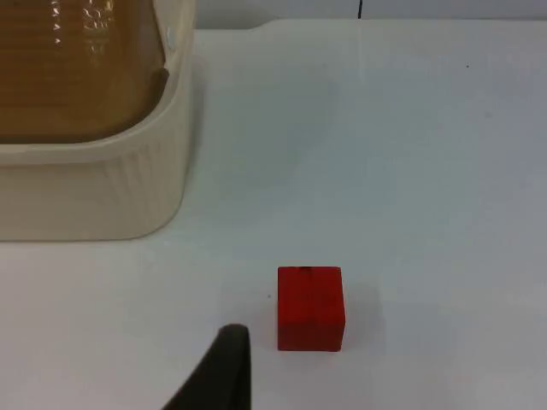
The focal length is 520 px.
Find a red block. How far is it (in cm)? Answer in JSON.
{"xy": [311, 308], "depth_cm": 37.8}
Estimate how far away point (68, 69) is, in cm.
36.9
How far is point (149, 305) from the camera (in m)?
0.444
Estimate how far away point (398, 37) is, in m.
0.708
